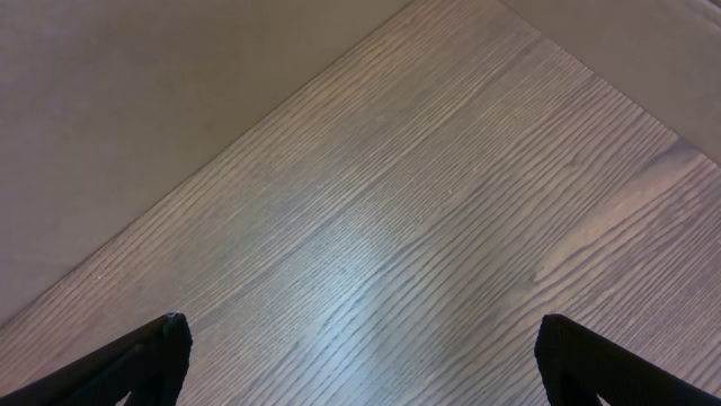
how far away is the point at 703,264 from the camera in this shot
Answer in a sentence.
The image puts the point at 703,264 at a depth of 0.397 m.

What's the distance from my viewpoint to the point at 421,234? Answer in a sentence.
The distance between the lens and the point at 421,234 is 0.435 m.

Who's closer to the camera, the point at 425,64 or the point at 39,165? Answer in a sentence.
Between the point at 425,64 and the point at 39,165, the one more in the foreground is the point at 39,165.

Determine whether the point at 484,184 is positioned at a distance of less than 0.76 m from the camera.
yes

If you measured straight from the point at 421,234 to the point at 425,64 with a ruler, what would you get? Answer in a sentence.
Between the point at 421,234 and the point at 425,64, the distance is 0.234 m.

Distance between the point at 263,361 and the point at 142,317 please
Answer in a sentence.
Measured in 3D, the distance from the point at 263,361 to the point at 142,317 is 0.161 m.

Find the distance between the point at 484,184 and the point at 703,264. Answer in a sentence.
The point at 484,184 and the point at 703,264 are 0.246 m apart.

